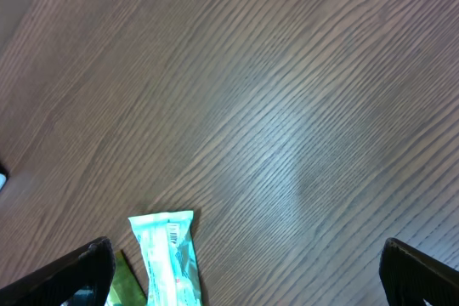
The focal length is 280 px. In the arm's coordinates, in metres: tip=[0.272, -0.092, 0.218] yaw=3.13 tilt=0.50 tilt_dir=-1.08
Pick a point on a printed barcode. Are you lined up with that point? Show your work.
Printed barcode: at (172, 225)
Where the gripper would land: (297, 183)
Offset right in the picture ≈ -0.146 m
Offset up in the picture ≈ -0.053 m
Picture right, in the arm's axes = (cos(yaw), sin(yaw)) = (cos(3.13), sin(3.13)) = (-1.000, 0.012)
Picture up, in the arm's axes = (-sin(yaw), cos(yaw)) = (-0.012, -1.000)
Move = offset right × picture right + offset up × picture up = -0.146 × (-1.000, 0.012) + (-0.053) × (-0.012, -1.000) = (0.147, 0.051) m
Goal = tip + move = (0.272, -0.092) + (0.147, 0.051) = (0.419, -0.041) m
Distance to move = √(0.147² + 0.051²) = 0.156 m
Lined up (within 0.02 m)? 0.156 ≥ 0.02, so no
